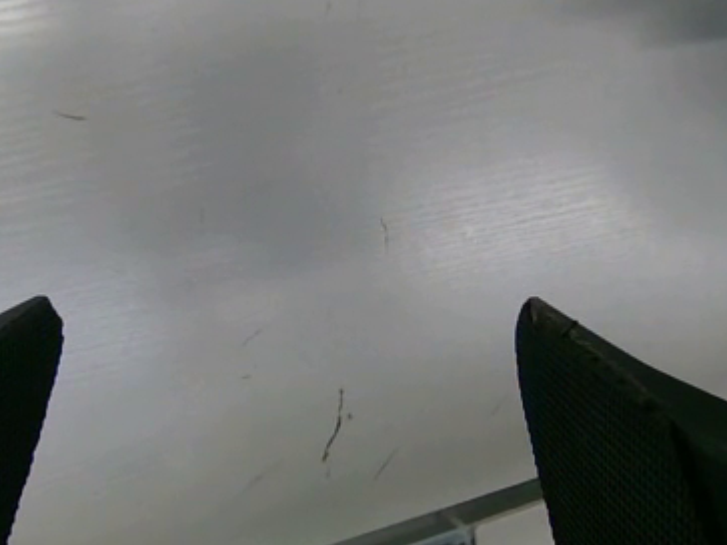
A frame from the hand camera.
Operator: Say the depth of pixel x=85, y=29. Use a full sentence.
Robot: The camera sees pixel x=85, y=29 at a depth of 29.7 centimetres.
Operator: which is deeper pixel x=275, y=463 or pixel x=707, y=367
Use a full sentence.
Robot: Of pixel x=275, y=463 and pixel x=707, y=367, the one sitting further away is pixel x=707, y=367.
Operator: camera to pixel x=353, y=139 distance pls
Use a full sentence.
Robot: Pixel x=353, y=139 sits 35.0 centimetres from the camera.
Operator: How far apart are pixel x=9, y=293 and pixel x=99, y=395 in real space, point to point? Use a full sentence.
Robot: The distance of pixel x=9, y=293 from pixel x=99, y=395 is about 6.2 centimetres.
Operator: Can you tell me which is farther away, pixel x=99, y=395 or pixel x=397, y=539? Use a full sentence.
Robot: Ranking pixel x=99, y=395 and pixel x=397, y=539 by depth, the farther comes out as pixel x=397, y=539.
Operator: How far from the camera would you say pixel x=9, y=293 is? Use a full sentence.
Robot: The camera sees pixel x=9, y=293 at a depth of 32.1 centimetres.
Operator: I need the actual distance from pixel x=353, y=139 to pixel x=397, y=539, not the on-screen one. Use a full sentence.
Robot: The Euclidean distance from pixel x=353, y=139 to pixel x=397, y=539 measures 22.0 centimetres.
